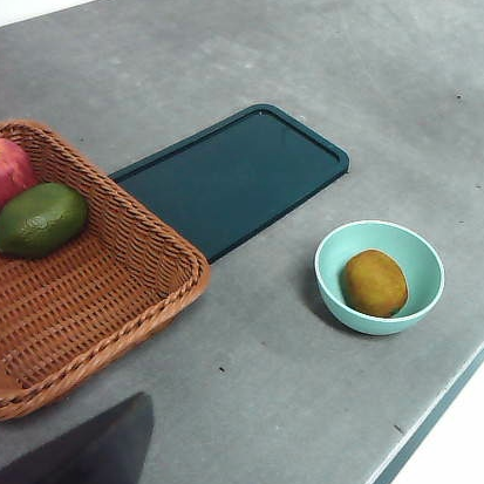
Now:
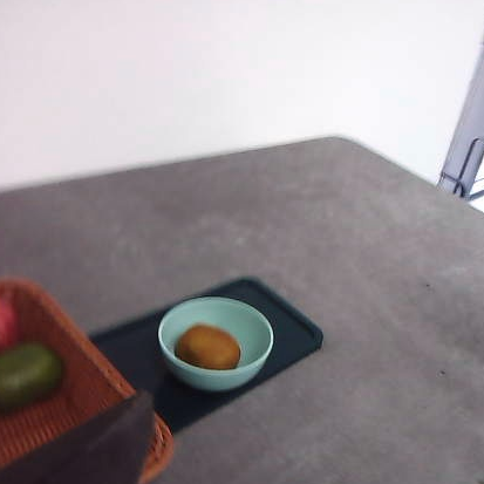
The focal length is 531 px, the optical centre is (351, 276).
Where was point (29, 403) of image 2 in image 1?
[62, 243]
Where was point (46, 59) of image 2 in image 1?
out of view
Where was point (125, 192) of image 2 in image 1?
[117, 22]
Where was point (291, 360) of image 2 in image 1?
[318, 186]
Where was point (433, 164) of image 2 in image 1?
out of view
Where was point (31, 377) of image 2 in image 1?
[56, 216]
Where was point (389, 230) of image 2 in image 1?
[413, 39]
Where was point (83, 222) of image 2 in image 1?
[79, 58]
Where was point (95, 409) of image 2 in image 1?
[128, 243]
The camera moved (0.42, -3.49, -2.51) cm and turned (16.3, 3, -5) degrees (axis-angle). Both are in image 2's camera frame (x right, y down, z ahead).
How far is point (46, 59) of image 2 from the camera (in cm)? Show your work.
Match in image 1: out of view, so can't triangulate
Depth ≈ 74.4 cm
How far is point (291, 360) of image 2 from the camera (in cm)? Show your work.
Match in image 1: (318, 186)
Lens distortion: small
With the camera's turn undone = (318, 186) rotated by (-16.3, -3, 5) degrees = (292, 334)
Disparity in y = 334 − 360 = -26 px
Pixels from centre = 334 − 276 = 58 px
Depth = (focal length × move down − pixels from centre × move ahead) ÷ disparity = (531 × (-3.49) − 58 × (-2.51)) ÷ (-26) = (-1853.19 − (-145.58)) ÷ (-26) = -1707.61 ÷ (-26) = 65.7 cm
